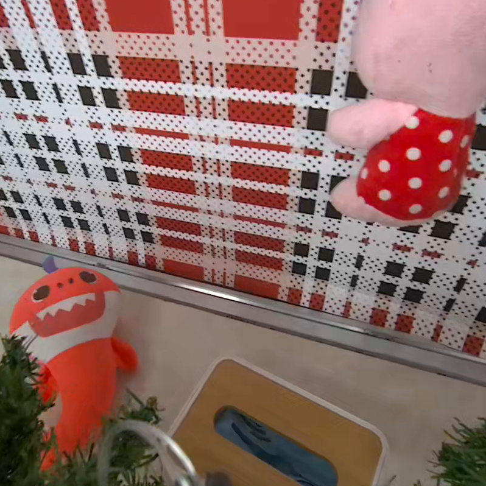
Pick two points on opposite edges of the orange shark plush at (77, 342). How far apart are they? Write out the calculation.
Physical size ~ 16.7 cm
Endpoints: (49, 272), (107, 414)
Size in the image = sqrt((107 - 49)**2 + (414 - 272)**2) = 153 px
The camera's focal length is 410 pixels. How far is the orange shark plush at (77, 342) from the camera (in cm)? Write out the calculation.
Depth = focal length * physical size / size in the image = 410 * 16.7 / 153 = 44.8 cm
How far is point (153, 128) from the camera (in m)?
0.468
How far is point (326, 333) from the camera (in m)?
0.527
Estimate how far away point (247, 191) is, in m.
0.486
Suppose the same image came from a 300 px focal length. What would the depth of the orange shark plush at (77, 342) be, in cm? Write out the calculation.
Depth = focal length * physical size / size in the image = 300 * 16.7 / 153 = 32.7 cm
